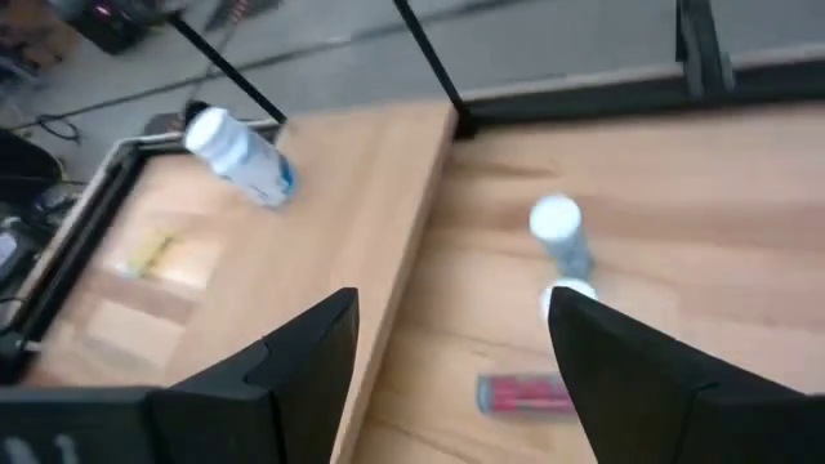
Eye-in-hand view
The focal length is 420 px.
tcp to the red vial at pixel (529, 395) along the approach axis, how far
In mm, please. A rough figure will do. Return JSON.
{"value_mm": 89}
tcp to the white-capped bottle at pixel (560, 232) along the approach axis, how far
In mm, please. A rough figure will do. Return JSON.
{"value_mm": 109}
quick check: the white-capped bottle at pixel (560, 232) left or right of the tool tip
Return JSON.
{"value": "right"}
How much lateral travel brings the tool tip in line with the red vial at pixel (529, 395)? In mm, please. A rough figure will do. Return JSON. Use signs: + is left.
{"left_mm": -50}
